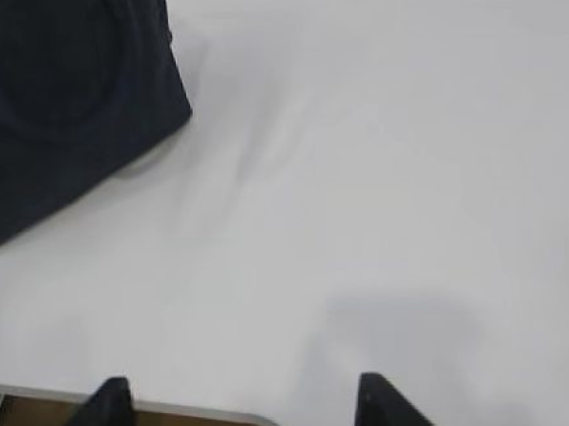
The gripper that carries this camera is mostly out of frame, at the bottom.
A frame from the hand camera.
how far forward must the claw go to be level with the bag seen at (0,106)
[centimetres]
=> Roughly 34.6 cm
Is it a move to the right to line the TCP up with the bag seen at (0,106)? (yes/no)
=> No
